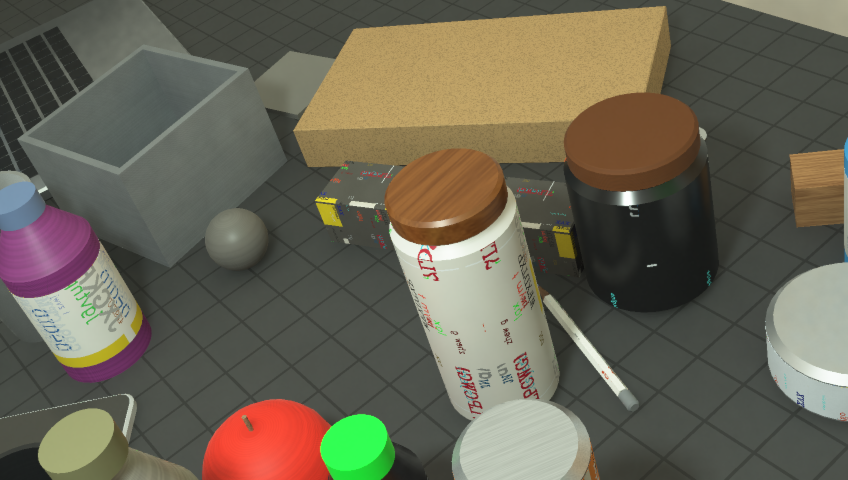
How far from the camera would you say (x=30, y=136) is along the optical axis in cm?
78.4

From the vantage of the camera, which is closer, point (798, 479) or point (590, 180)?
point (798, 479)

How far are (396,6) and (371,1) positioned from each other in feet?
0.105

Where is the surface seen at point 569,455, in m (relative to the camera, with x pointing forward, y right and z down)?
(0.391, 0.053, 0.079)

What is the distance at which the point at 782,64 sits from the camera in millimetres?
760

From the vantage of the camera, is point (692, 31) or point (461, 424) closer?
point (461, 424)

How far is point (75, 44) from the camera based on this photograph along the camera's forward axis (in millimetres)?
1056

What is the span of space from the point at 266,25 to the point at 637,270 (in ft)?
1.784

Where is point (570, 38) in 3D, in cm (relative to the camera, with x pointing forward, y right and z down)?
(78.8, 10.8, -14.8)

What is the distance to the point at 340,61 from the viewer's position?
2.786 feet

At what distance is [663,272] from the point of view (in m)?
0.587

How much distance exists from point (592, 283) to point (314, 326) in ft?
0.587

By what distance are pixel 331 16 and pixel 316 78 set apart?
11.3 cm

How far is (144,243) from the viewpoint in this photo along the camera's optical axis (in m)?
0.764

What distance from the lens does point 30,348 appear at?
2.414ft

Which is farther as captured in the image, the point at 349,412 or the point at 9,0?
the point at 9,0

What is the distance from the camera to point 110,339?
2.222ft
